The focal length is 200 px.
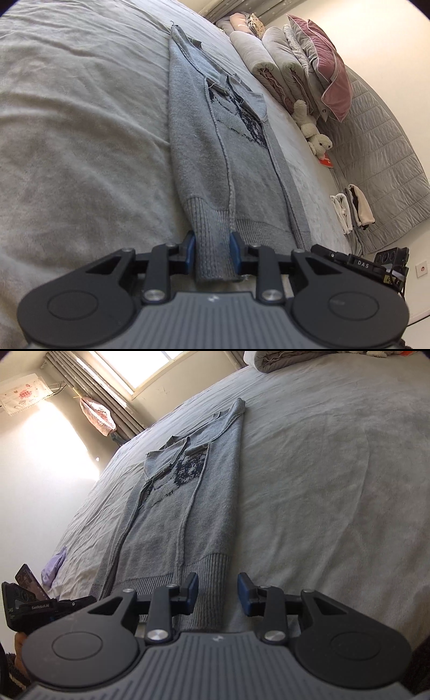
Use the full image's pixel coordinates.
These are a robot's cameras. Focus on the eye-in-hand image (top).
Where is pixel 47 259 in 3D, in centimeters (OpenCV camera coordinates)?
(-8.4, 3.5, 7.0)

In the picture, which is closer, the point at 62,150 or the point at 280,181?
the point at 62,150

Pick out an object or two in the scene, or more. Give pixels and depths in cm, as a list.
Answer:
- pink pillow [325, 67]: 67.7 cm
- grey bedspread [80, 140]: 11.3 cm
- grey knit sweater [203, 150]: 20.2 cm
- white plush toy [314, 129]: 90.4 cm

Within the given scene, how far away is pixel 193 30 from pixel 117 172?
2.280 ft

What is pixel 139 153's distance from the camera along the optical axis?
0.15 meters

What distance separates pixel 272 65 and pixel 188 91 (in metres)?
0.79

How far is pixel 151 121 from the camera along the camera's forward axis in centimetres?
18.3

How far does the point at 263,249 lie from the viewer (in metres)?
0.10

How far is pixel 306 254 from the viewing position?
8.7cm

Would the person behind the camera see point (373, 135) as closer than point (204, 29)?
No

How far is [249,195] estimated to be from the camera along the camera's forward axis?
9.29 inches

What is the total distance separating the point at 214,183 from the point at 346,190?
2.521 ft

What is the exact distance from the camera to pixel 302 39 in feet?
2.71

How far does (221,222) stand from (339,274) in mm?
112

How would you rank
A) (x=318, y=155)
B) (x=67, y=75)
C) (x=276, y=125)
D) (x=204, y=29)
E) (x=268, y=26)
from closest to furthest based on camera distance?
(x=67, y=75) → (x=276, y=125) → (x=204, y=29) → (x=318, y=155) → (x=268, y=26)

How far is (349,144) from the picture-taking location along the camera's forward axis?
101.6 centimetres

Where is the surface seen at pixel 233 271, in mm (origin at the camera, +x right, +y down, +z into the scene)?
(15, 63, 144)

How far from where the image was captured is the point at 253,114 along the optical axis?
1.357 feet
